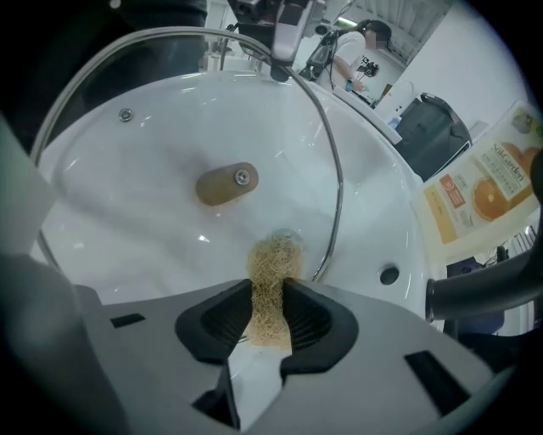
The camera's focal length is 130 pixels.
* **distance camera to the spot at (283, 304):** 9.3 cm
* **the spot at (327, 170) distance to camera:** 24.3 cm
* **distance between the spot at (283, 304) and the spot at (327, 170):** 24.9 cm
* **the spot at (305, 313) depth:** 7.1 cm
